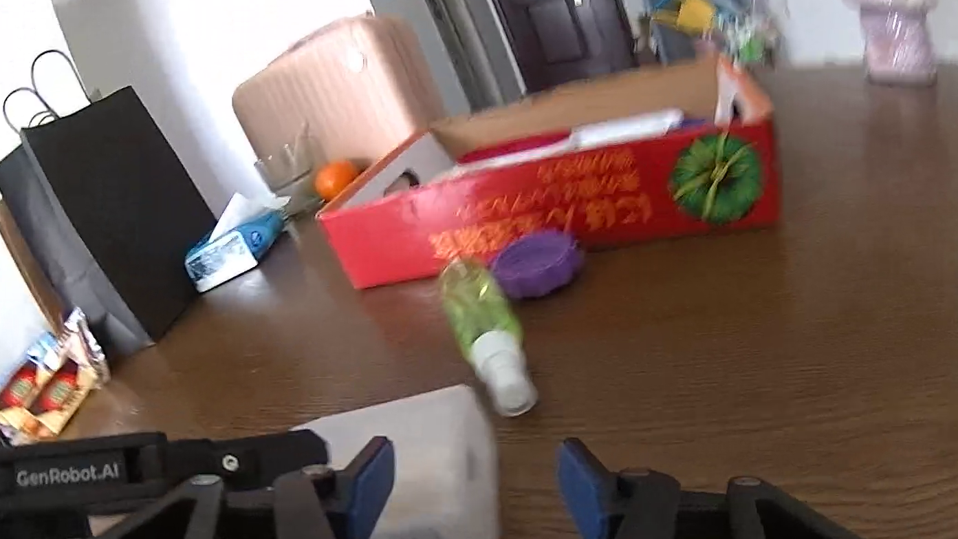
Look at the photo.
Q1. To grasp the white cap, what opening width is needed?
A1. My estimate is 0.020 meters.

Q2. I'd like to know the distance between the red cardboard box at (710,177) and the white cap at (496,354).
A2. About 0.166 meters apart.

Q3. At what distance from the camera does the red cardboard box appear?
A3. Maybe 0.269 meters.

